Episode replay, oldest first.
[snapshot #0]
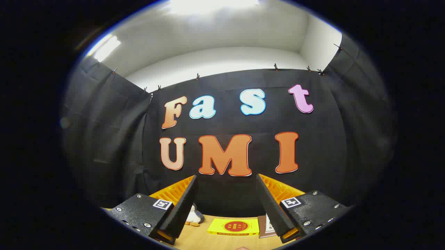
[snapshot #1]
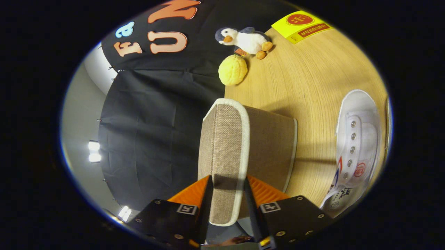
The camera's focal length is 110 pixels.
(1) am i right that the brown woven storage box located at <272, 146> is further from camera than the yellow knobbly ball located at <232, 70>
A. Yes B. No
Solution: B. No
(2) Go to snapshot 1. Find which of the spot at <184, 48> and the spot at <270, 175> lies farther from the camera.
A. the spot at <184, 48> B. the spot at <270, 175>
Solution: A. the spot at <184, 48>
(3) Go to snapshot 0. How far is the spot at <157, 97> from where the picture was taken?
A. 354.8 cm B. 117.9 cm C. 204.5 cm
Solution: B. 117.9 cm
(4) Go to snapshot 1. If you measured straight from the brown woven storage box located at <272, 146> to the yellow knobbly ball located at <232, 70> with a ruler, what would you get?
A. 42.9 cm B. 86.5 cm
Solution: A. 42.9 cm
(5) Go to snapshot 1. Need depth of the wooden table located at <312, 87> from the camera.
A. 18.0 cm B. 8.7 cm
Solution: A. 18.0 cm
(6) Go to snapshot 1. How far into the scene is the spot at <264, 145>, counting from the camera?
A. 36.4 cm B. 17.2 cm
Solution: B. 17.2 cm
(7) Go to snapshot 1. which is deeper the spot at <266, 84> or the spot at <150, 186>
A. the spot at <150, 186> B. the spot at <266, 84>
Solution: A. the spot at <150, 186>
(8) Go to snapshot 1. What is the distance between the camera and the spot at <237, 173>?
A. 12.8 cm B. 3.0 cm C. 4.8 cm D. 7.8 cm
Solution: A. 12.8 cm
